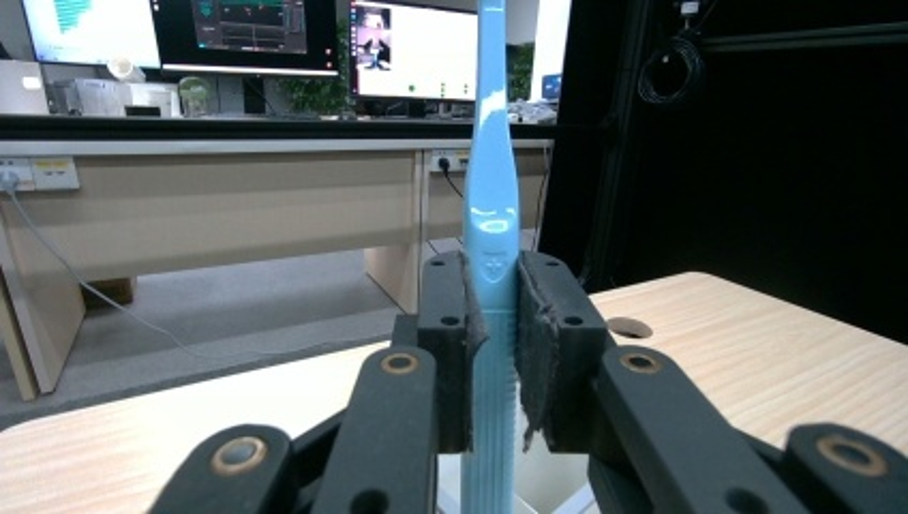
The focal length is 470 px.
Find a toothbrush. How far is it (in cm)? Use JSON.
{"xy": [495, 412], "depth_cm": 9.9}
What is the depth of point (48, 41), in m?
1.651
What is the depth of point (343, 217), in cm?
151.3
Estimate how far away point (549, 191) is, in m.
1.457
